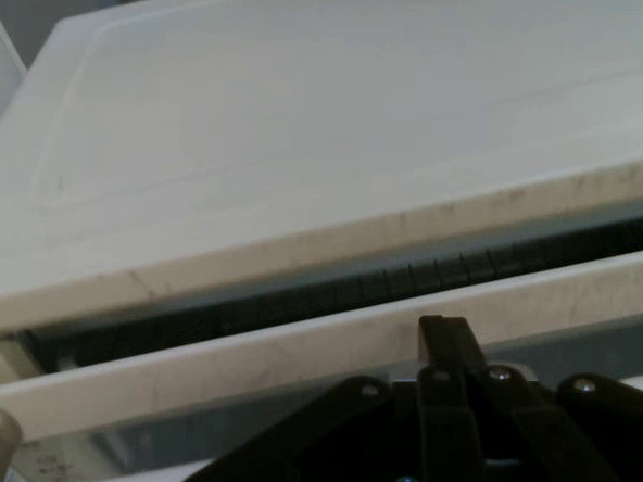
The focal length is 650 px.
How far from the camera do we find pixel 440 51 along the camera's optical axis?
12.62 inches

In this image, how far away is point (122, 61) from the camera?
0.401m

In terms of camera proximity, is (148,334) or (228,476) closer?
(228,476)

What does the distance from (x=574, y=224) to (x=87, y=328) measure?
0.623 ft

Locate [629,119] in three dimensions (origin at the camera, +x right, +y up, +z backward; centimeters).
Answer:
(11.3, 4.5, -24.2)

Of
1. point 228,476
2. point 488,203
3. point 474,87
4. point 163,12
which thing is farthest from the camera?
point 163,12

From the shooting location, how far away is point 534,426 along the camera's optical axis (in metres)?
0.113

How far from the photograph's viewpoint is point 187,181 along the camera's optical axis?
0.275m

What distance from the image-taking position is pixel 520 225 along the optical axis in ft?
0.770

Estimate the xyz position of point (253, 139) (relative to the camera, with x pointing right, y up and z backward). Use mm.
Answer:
(-30, 45, -292)

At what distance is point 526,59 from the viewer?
0.295 metres

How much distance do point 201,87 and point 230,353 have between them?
184 millimetres

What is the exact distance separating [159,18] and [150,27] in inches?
0.55

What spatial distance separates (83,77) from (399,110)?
21.0 centimetres

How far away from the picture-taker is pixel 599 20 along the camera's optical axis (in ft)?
1.016

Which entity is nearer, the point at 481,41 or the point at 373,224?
the point at 373,224

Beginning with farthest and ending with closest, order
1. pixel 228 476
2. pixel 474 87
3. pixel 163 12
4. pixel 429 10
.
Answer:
pixel 163 12, pixel 429 10, pixel 474 87, pixel 228 476

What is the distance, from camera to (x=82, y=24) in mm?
477

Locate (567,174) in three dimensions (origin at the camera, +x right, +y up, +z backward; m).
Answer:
(0.084, 0.023, -0.225)

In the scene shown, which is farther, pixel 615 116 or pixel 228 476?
pixel 615 116

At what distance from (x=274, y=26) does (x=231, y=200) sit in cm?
17.8

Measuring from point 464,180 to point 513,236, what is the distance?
0.028 m

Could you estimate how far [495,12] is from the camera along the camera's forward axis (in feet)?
1.123
